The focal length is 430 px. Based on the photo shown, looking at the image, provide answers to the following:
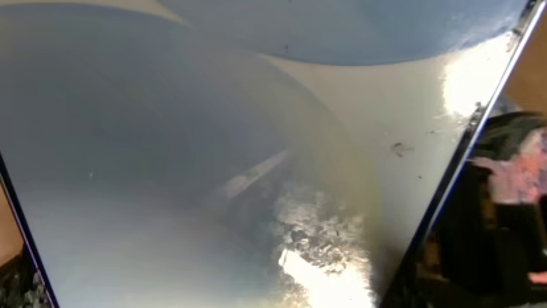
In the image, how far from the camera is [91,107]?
6.2 centimetres

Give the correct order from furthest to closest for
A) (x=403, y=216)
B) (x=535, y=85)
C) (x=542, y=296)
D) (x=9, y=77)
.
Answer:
(x=535, y=85), (x=542, y=296), (x=403, y=216), (x=9, y=77)

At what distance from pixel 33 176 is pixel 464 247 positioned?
31.1cm

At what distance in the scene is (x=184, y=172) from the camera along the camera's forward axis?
7.1 centimetres

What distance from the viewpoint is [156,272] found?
0.280 ft

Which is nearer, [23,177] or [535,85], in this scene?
[23,177]

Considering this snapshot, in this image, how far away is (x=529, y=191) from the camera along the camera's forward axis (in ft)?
3.097

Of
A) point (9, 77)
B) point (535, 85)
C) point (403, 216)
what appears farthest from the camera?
point (535, 85)

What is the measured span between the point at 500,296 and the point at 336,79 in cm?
28.5

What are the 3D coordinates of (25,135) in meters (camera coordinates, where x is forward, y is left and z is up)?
(0.064, 0.039, 0.003)

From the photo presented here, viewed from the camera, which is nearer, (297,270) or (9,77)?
(9,77)

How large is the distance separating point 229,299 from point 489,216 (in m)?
0.290

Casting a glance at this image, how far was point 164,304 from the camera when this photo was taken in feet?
0.300

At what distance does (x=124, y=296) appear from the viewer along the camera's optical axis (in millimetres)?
89

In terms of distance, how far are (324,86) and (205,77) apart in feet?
0.058

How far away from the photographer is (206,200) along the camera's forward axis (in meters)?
0.075

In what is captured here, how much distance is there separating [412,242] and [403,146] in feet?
0.077

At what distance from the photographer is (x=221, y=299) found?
0.302 ft

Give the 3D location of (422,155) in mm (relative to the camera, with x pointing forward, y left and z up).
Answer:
(73, -24, 0)

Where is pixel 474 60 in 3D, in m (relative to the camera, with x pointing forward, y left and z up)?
(0.064, -0.028, 0.013)

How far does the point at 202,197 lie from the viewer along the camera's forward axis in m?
0.075

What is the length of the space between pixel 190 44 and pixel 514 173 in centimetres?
102.1

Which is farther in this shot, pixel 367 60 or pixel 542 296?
pixel 542 296
